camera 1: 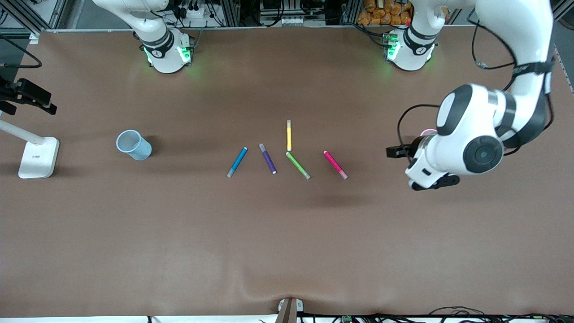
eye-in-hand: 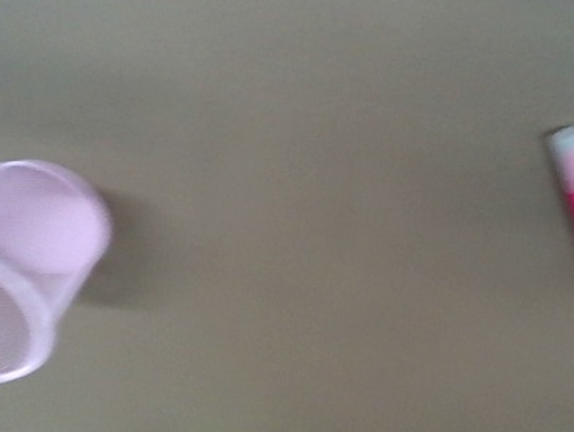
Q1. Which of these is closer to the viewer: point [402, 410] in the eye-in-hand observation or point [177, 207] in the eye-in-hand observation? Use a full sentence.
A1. From the camera's viewpoint, the closer of point [402, 410] in the eye-in-hand observation and point [177, 207] in the eye-in-hand observation is point [177, 207] in the eye-in-hand observation.

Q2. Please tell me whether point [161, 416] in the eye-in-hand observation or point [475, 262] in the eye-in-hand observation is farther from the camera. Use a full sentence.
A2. Of point [161, 416] in the eye-in-hand observation and point [475, 262] in the eye-in-hand observation, the one sitting further away is point [161, 416] in the eye-in-hand observation.

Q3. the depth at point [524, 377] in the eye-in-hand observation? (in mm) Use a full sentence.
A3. As far as I can tell, point [524, 377] in the eye-in-hand observation is 422 mm from the camera.

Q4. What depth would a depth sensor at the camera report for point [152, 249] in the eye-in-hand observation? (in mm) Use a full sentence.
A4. As far as I can tell, point [152, 249] in the eye-in-hand observation is 397 mm from the camera.

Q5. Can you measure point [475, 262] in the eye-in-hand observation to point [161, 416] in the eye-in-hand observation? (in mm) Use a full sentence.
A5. The straight-line distance between point [475, 262] in the eye-in-hand observation and point [161, 416] in the eye-in-hand observation is 274 mm.

